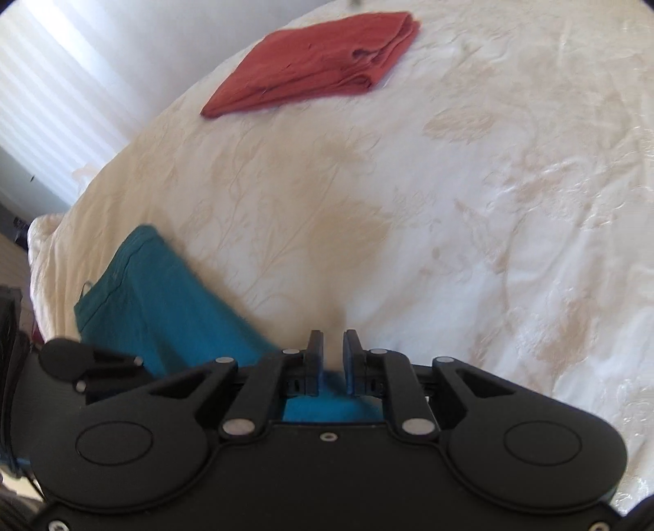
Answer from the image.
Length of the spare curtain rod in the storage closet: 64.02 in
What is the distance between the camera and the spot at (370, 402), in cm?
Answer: 13.4 centimeters.
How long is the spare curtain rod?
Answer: The spare curtain rod is 64.02 in long.
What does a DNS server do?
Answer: Translates domain names to IP addresses
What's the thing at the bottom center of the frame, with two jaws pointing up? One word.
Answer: Gripper
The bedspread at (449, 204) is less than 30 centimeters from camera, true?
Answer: Yep.
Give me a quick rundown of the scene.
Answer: A black gripper is reaching over a surface covered in cream floral material. A folded red cloth lies near the top, and a teal piece of fabric is partly hidden behind the gripper. There's a pale, striped-looking area in the upper left.
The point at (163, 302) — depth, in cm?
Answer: 23.5 centimeters.
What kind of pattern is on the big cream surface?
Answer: Faded floral print
